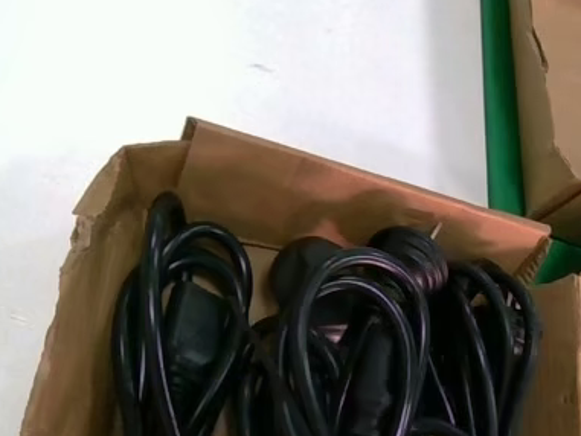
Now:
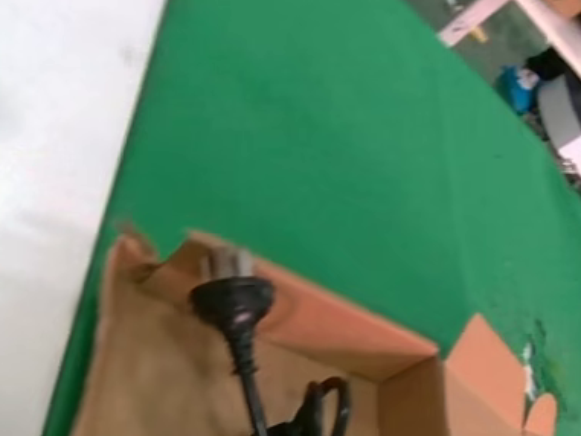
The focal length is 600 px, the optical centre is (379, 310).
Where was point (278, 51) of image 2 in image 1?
out of view
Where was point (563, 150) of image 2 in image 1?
out of view
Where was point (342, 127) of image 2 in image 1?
out of view
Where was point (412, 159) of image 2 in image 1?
out of view
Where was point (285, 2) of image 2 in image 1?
out of view
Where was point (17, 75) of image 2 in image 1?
out of view
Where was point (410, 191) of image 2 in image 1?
out of view
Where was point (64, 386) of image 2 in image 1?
out of view
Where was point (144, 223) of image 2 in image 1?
out of view
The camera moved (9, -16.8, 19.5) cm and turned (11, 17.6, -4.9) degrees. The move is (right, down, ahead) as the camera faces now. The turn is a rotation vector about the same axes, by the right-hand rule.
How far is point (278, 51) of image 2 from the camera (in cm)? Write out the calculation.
Same point in image 1: out of view, so can't triangulate
Depth by eye ≈ 46.7 cm
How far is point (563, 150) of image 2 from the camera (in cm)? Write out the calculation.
Same point in image 1: out of view, so can't triangulate
Depth by eye ≈ 277.7 cm
